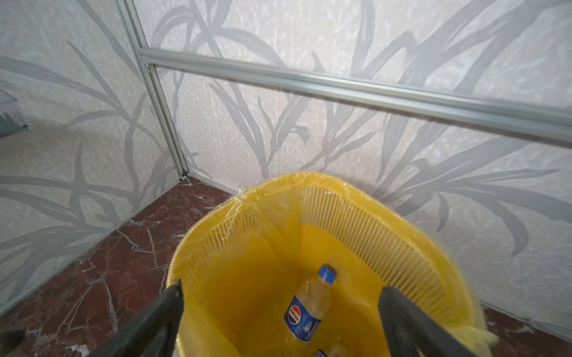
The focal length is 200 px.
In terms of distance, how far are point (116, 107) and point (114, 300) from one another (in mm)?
481

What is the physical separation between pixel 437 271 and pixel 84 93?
786 millimetres

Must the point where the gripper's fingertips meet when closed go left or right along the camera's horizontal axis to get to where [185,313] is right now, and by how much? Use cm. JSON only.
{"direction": "left", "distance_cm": 8.1}

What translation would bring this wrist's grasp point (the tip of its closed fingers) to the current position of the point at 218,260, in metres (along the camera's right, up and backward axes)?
(-0.080, -0.052, -0.179)

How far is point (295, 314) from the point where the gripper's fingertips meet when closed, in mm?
296

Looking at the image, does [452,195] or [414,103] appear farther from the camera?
[452,195]

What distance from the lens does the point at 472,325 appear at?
0.524ft

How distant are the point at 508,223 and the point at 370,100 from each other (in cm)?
33.4

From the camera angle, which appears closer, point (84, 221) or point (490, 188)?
point (490, 188)

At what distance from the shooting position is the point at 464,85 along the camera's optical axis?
0.991 ft

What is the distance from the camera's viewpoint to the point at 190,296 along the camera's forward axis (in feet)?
0.698

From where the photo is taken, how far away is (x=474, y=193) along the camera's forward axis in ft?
1.218

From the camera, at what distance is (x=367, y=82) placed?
347mm

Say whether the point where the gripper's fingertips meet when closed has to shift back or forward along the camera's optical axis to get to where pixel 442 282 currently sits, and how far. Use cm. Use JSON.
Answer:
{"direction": "forward", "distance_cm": 10.8}

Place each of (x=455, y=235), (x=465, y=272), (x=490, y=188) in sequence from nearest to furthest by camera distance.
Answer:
(x=490, y=188) < (x=455, y=235) < (x=465, y=272)

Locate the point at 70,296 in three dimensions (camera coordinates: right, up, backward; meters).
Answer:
(-0.479, -0.252, -0.462)

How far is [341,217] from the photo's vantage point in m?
0.308

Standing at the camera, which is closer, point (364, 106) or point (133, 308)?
point (364, 106)

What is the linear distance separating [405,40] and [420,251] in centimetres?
29.0

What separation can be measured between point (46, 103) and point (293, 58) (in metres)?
0.570

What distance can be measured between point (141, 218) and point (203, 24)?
1.774ft

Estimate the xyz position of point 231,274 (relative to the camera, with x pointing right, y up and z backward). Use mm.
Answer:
(-72, -135, -308)

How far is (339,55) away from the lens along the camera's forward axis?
361 mm

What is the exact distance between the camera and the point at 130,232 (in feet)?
1.938

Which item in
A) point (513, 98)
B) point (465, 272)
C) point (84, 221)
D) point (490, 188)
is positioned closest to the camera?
point (513, 98)

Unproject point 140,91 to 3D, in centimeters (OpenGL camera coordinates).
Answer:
(-42.6, 25.6, -62.1)

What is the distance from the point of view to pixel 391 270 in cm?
26.7
